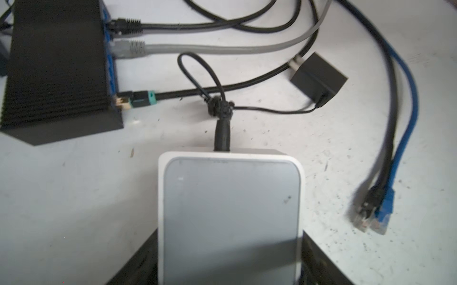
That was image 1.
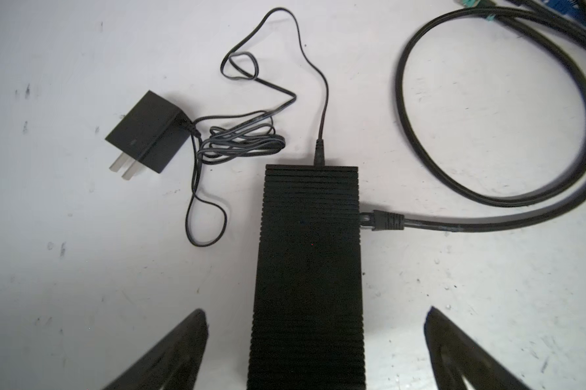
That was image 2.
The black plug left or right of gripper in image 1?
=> right
